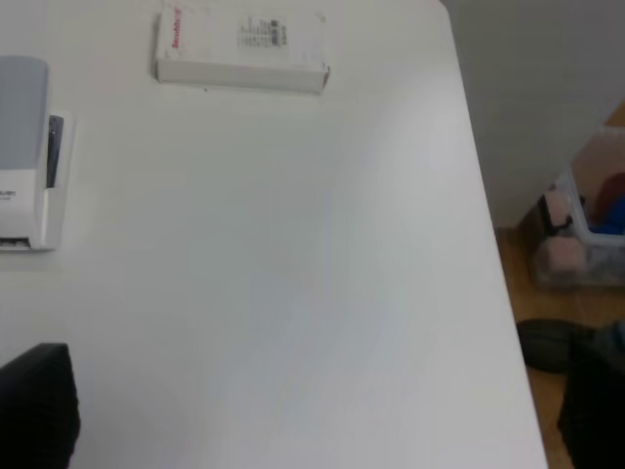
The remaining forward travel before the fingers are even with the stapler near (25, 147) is thirty-one centimetres.
